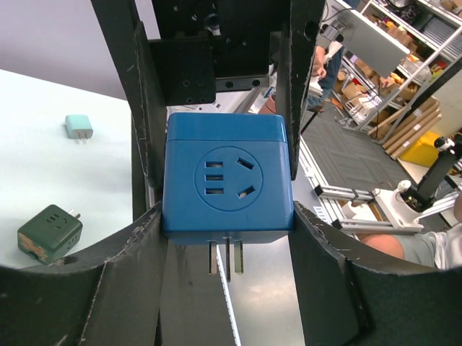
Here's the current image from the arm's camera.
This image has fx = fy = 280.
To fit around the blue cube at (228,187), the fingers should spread 2.3 in.
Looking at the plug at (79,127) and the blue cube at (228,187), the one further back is the plug.
